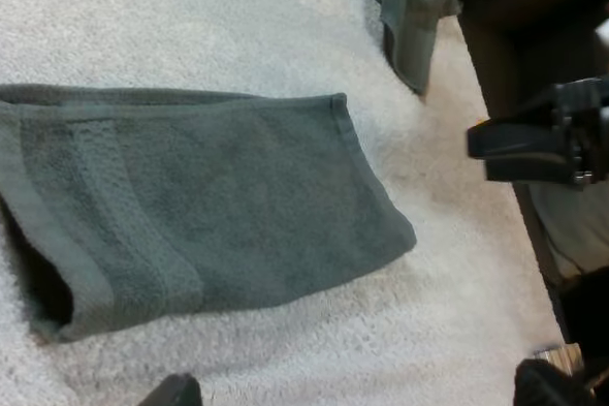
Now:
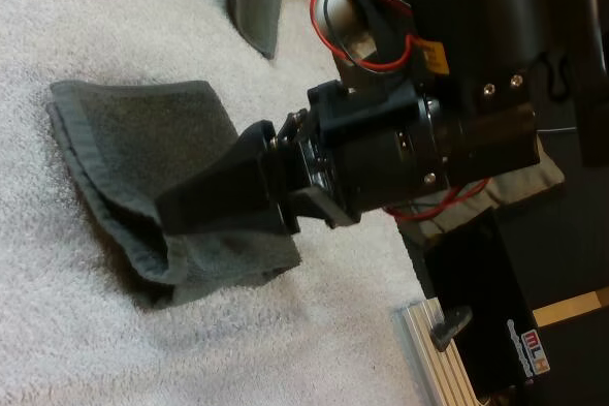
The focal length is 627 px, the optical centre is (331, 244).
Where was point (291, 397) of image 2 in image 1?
out of view
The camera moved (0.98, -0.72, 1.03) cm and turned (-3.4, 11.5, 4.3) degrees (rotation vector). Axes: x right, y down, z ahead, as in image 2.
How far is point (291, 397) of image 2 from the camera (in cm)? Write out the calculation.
Match in image 1: out of view, so can't triangulate
Depth ≈ 45.0 cm
